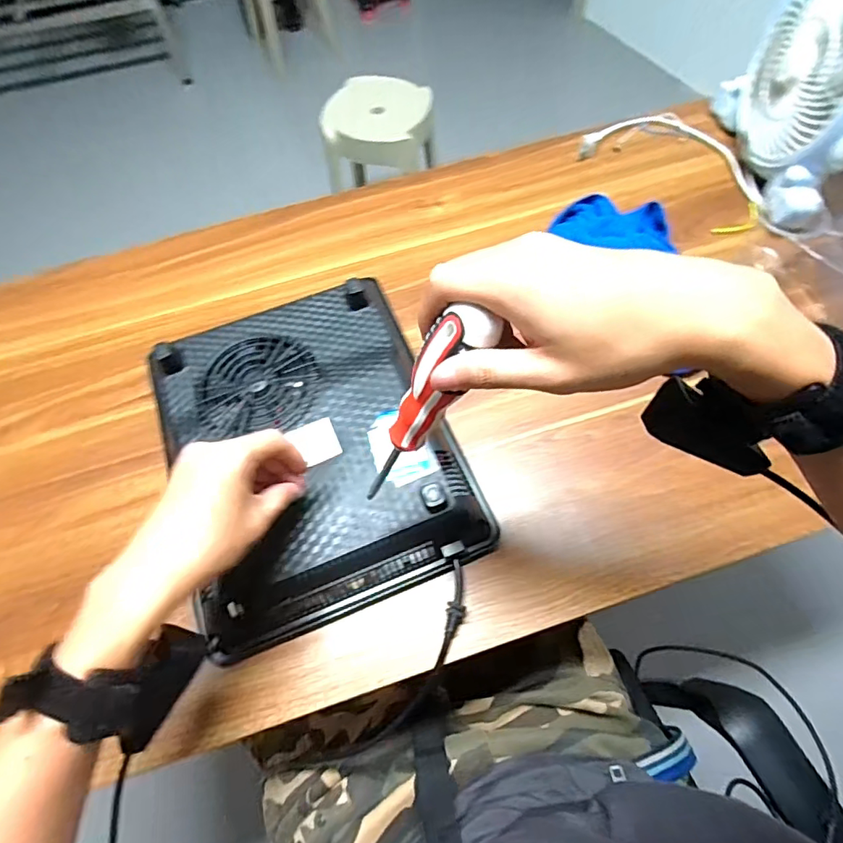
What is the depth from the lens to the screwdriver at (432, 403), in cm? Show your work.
Edge pixels: (502, 320), (367, 498)
True size parallel to the image plane ≈ 13.3 cm
Size in pixels = √((502 − 367)² + (498 − 320)²) = 223 px
Focal length ≈ 510 px
Depth = focal length × true size / size in pixels = 510 × 13.3 / 223 = 30.4 cm
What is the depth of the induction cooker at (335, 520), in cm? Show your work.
Edge pixels: (239, 319), (364, 607)
True size parallel to the image plane ≈ 30.6 cm
Size in pixels = √((364 − 239)² + (607 − 319)²) = 314 px
Depth = focal length × true size / size in pixels = 510 × 30.6 / 314 = 49.7 cm
